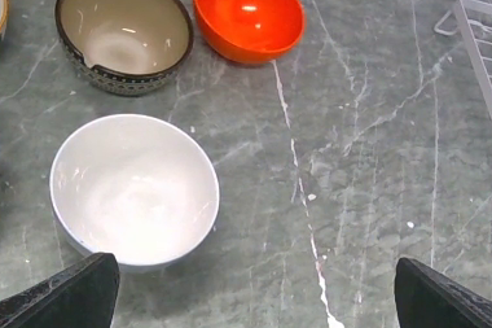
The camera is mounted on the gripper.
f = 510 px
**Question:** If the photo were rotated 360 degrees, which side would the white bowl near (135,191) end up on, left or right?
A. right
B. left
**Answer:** B

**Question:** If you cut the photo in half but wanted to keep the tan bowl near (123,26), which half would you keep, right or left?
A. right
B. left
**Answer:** B

